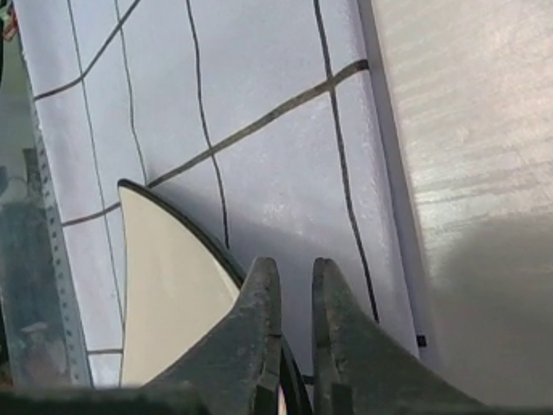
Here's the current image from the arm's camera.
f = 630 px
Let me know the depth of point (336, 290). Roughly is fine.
12 cm
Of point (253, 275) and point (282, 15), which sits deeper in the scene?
point (282, 15)
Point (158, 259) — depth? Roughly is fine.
28 cm
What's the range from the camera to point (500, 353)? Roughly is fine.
13 cm
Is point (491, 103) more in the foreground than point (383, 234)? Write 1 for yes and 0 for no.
1
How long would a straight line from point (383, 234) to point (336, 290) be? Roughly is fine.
4 cm
